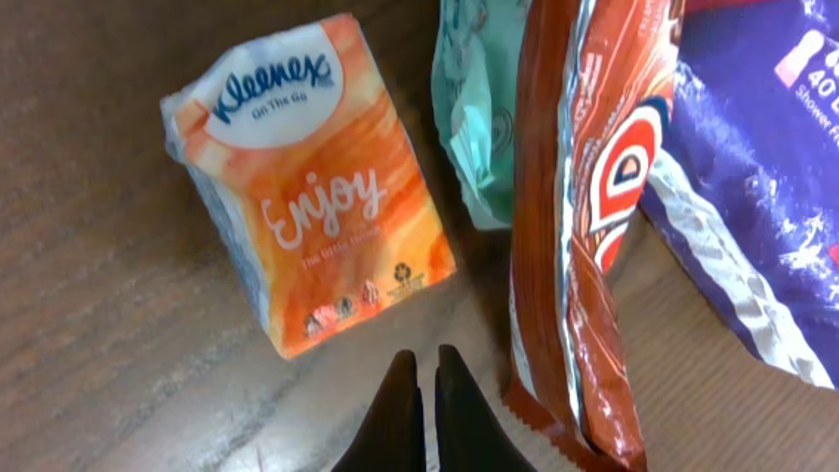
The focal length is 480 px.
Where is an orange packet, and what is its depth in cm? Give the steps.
Position in the image: (290, 144)
Endpoints: (242, 45), (375, 312)
Size in the image = √((375 − 242)² + (312 − 45)²) = 298 px
True size ≈ 7.2 cm
Distance from the camera = focal length × true size ÷ size in the image = 480 × 7.2 ÷ 298 = 11.6 cm
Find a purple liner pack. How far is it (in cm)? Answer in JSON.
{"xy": [770, 194], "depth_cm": 12.4}
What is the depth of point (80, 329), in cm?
12.9
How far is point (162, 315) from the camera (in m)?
0.134
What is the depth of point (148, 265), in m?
0.133
